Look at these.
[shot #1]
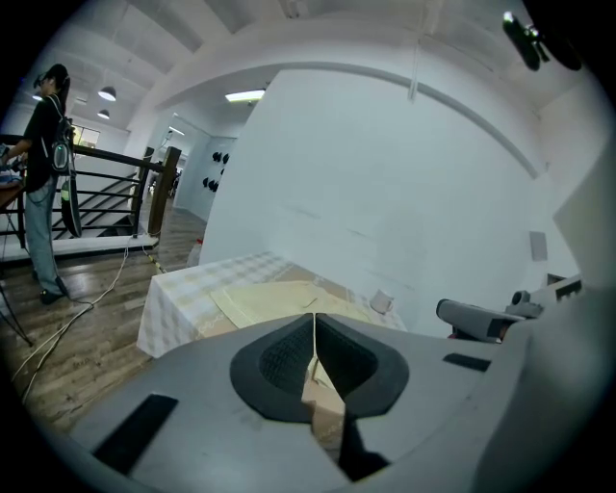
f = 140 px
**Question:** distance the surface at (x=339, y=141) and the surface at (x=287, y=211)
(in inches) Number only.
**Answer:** 19.2

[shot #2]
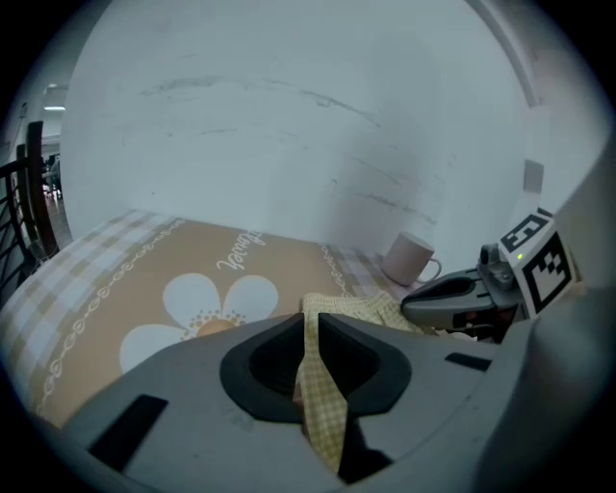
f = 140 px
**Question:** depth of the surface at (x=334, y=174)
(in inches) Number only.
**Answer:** 10.5

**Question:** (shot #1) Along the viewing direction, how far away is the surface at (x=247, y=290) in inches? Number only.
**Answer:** 16.1

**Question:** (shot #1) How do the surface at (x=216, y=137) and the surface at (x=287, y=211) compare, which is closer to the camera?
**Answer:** surface at (x=287, y=211)

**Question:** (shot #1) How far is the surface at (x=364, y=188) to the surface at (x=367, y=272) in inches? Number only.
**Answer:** 17.1

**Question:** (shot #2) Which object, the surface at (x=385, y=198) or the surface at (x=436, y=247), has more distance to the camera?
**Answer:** surface at (x=436, y=247)

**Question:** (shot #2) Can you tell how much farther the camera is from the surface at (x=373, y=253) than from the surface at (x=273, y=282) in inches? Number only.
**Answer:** 6.9

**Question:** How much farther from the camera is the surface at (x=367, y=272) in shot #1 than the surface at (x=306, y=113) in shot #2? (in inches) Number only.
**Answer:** 19.9

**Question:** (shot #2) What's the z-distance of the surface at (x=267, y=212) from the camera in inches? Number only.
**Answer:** 11.1

